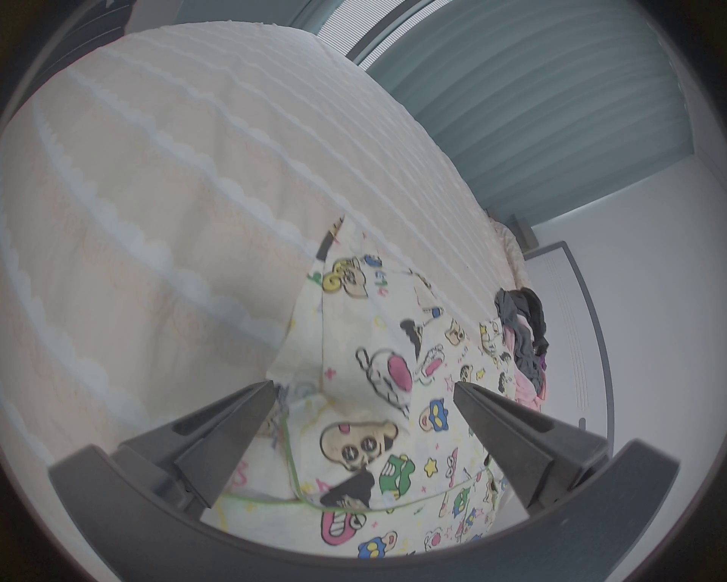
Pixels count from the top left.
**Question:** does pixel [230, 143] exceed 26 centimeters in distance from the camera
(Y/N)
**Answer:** N

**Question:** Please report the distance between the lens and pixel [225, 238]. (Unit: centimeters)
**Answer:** That's 11.5 centimeters.

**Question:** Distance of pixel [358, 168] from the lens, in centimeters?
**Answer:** Its depth is about 25.0 centimeters.

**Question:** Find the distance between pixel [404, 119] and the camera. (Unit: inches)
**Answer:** Looks like 22.8 inches.

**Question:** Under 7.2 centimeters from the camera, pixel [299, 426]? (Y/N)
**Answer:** N

